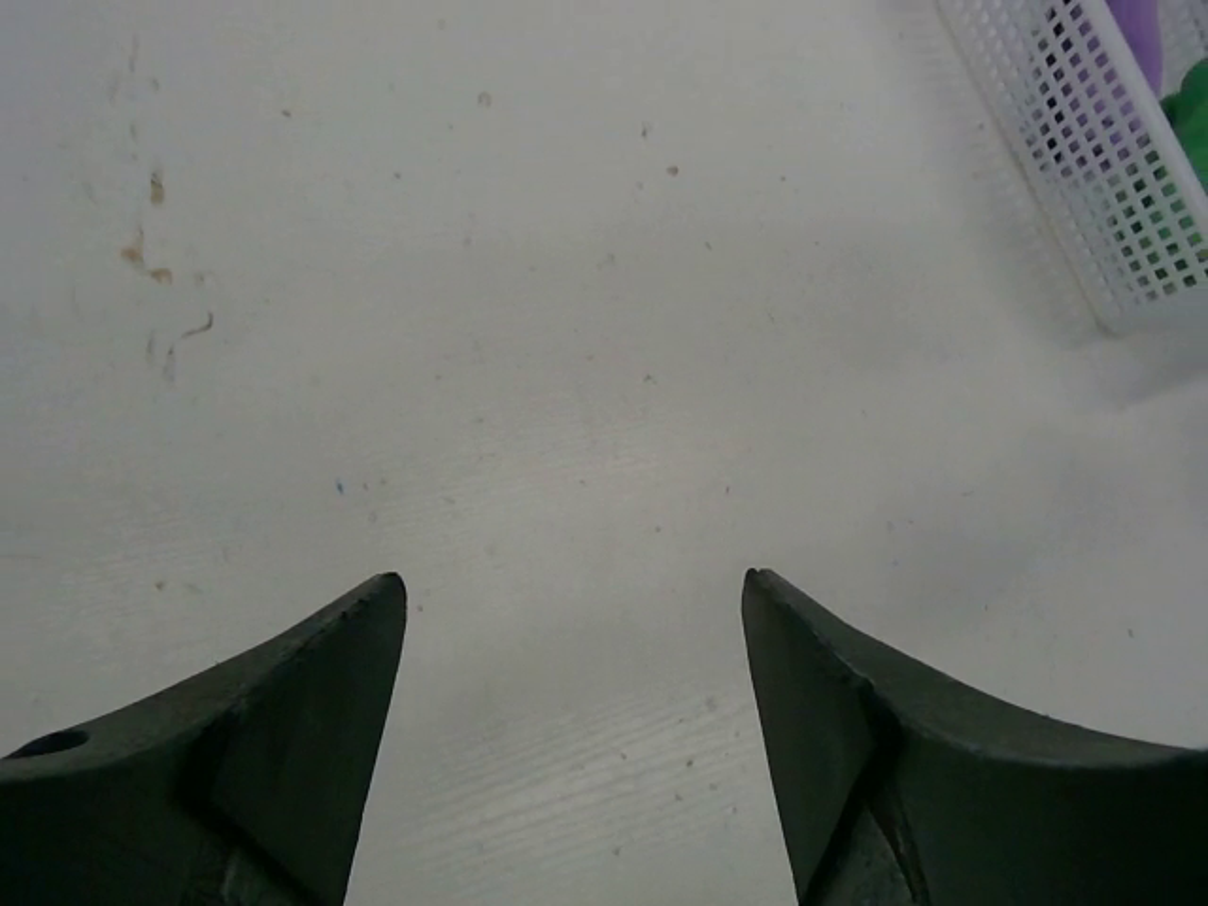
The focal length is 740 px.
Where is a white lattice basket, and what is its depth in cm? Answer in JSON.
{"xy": [1076, 108], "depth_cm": 44.3}
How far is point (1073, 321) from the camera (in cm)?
49.2
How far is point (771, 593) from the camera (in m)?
0.129
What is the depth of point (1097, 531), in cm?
46.1
